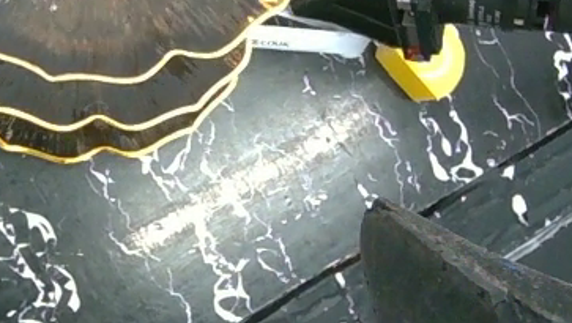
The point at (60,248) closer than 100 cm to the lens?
yes
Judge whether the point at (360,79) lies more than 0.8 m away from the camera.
no
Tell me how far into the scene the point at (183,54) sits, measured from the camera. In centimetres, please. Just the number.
23.6
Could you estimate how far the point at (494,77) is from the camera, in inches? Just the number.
23.3
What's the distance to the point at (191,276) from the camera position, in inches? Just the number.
20.1
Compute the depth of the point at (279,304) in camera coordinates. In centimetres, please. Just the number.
53.9
